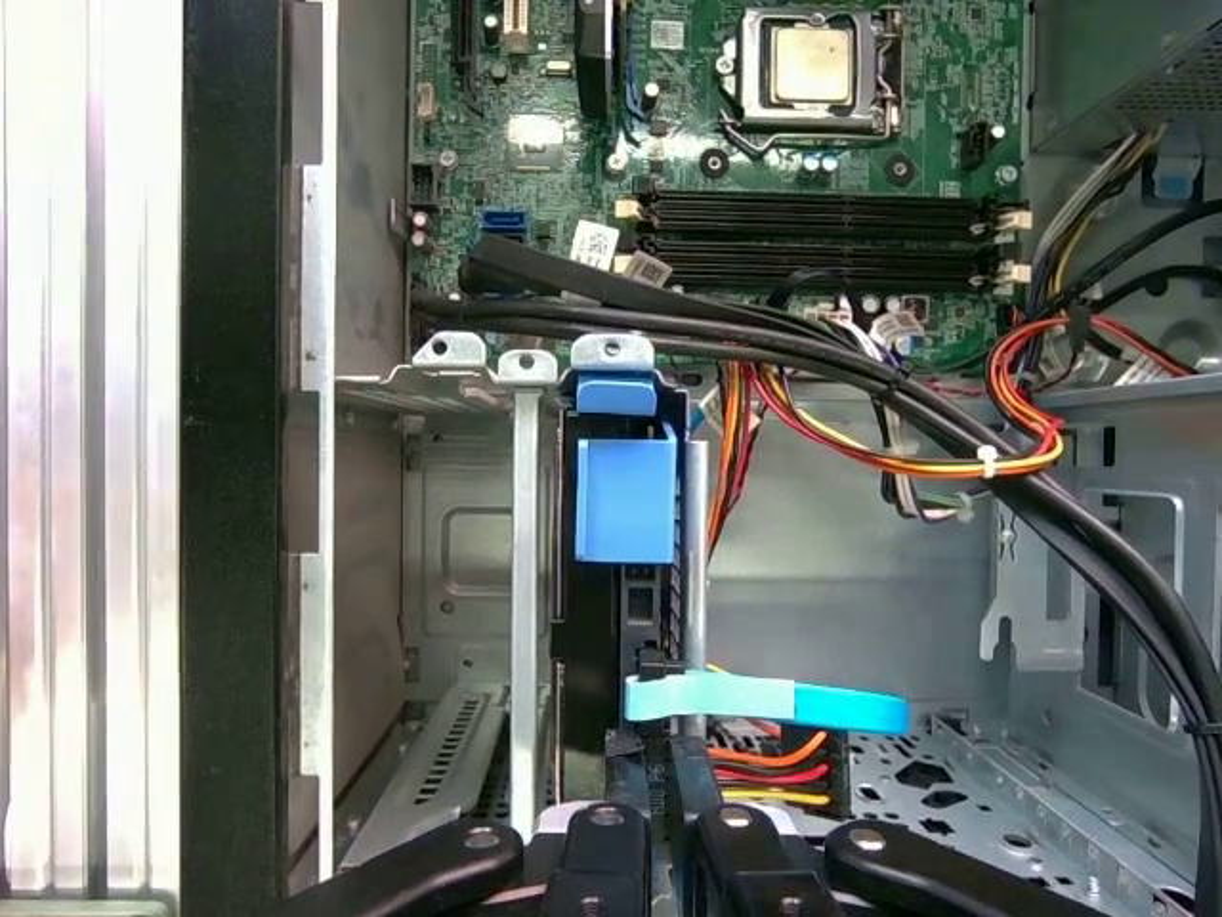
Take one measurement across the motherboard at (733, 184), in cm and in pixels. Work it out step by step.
Actual size ≈ 24.5 cm
Edges: (409, 184), (1020, 184)
Size in pixels = 1020 - 409 = 611 px
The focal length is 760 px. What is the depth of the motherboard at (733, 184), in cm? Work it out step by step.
Distance = focal length * actual size / size in pixels = 760 * 24.5 / 611 = 30.5 cm
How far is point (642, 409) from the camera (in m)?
0.158
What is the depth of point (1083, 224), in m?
0.297
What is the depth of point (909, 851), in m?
0.099
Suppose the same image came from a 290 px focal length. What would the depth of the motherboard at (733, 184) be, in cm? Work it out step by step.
Distance = focal length * actual size / size in pixels = 290 * 24.5 / 611 = 11.6 cm
